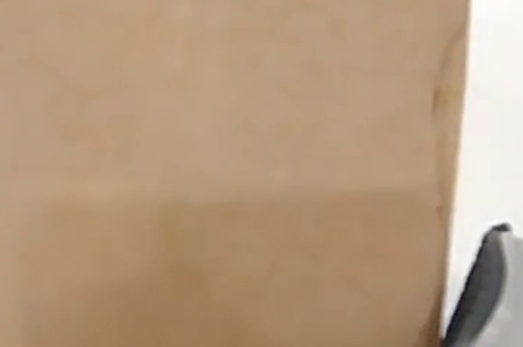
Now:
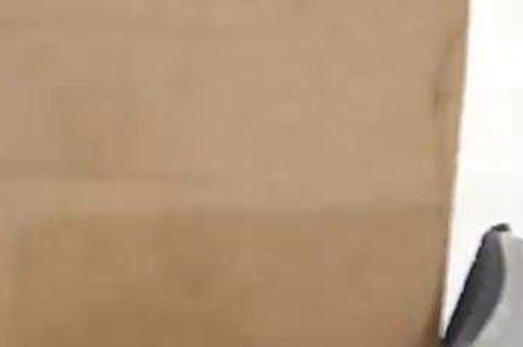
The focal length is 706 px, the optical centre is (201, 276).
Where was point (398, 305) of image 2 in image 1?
moved
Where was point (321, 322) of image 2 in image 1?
moved
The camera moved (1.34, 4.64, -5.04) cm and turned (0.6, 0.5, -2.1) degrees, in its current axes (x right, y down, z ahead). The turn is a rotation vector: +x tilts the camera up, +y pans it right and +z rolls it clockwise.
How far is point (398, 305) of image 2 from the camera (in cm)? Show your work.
In image 1: it moved, so can't triangulate
Depth ≈ 8.9 cm
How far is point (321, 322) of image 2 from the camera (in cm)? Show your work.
In image 1: it moved, so can't triangulate
Depth ≈ 9.1 cm
